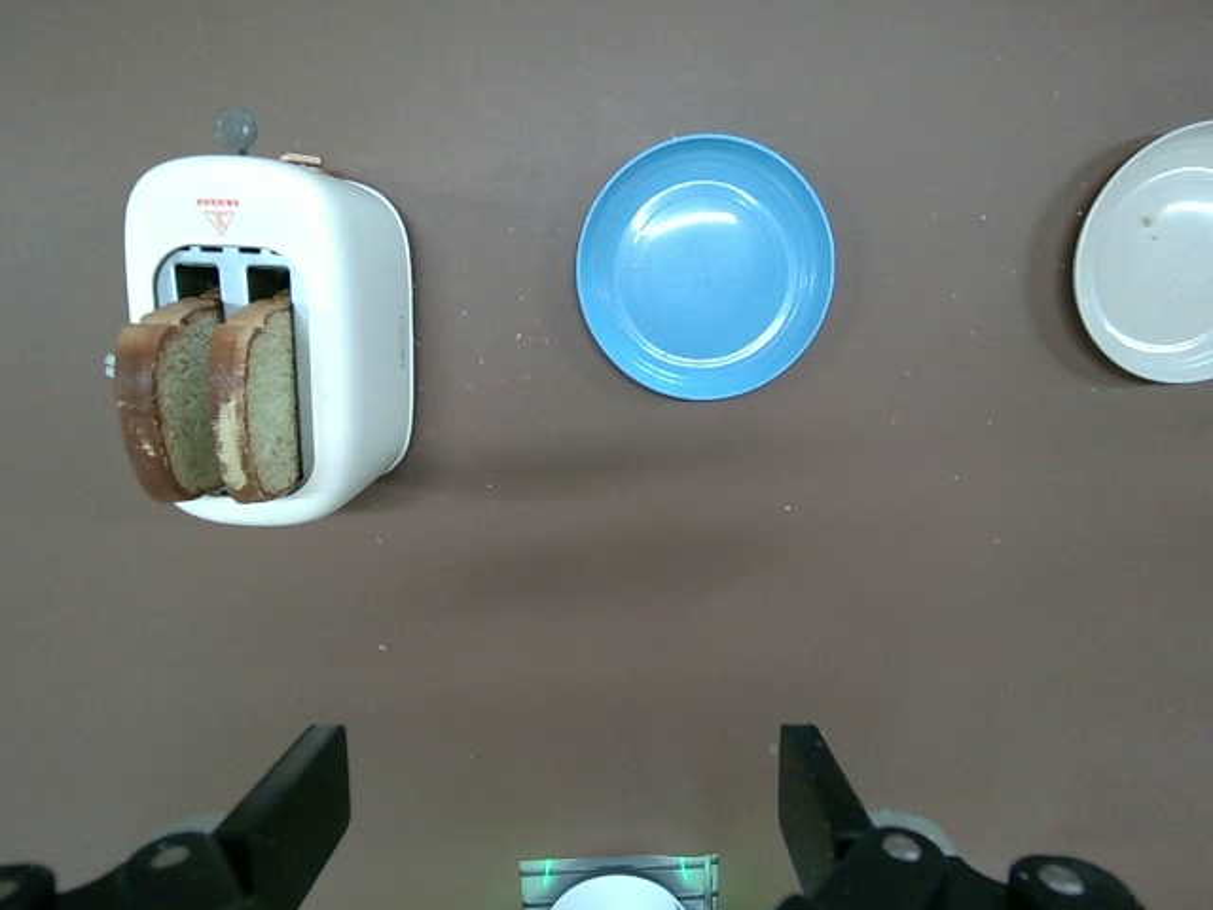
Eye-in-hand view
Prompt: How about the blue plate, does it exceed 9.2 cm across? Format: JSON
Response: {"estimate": true}

